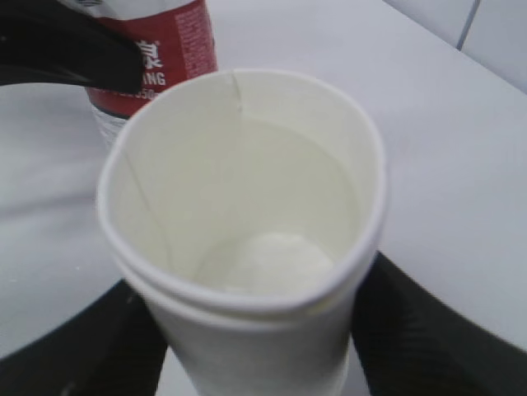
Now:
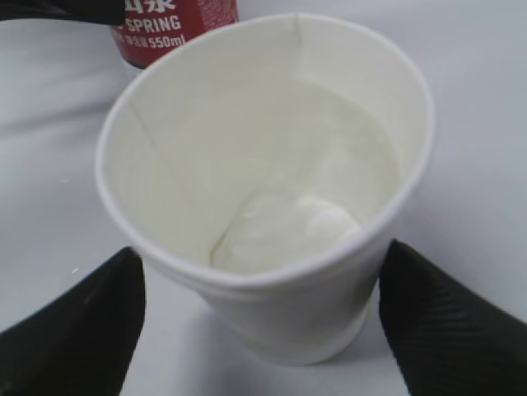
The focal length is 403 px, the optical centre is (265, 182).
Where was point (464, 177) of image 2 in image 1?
hidden
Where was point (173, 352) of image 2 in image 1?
out of view
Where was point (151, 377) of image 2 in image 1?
out of view
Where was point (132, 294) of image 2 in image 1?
on the gripper
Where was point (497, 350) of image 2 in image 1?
on the gripper
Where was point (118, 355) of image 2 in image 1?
on the gripper
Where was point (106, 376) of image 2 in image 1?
on the gripper
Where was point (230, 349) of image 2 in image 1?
out of view
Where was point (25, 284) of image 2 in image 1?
out of view
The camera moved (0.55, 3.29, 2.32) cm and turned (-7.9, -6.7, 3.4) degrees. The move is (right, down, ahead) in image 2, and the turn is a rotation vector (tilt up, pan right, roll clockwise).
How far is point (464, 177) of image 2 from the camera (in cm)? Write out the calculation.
Same point in image 1: hidden, so can't triangulate
Estimated depth: about 18.2 cm
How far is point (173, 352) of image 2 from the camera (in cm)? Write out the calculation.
Same point in image 1: out of view, so can't triangulate
Estimated depth: about 14.6 cm
